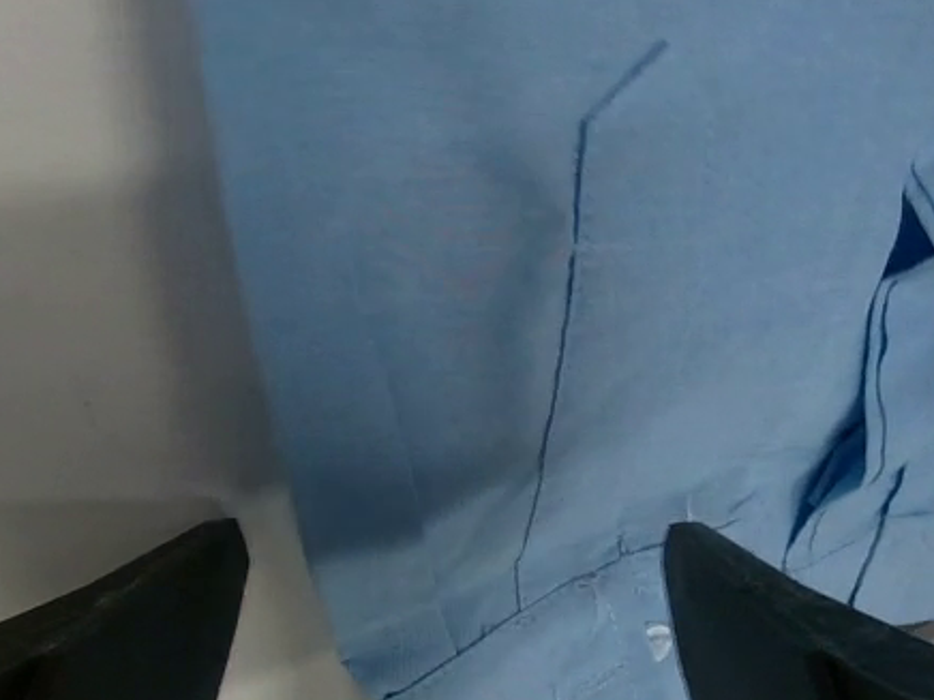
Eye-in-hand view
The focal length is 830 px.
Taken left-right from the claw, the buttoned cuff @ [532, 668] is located 0.02 m to the right.
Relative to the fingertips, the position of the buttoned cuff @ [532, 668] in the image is lower.
